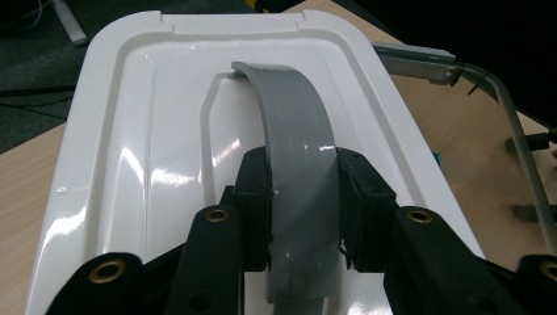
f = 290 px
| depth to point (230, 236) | 63 millimeters |
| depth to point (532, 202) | 200 millimeters |
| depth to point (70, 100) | 1240 millimeters |
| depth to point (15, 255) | 287 millimeters |
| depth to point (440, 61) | 274 millimeters |
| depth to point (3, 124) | 1163 millimeters |
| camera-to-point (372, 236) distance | 78 millimeters |
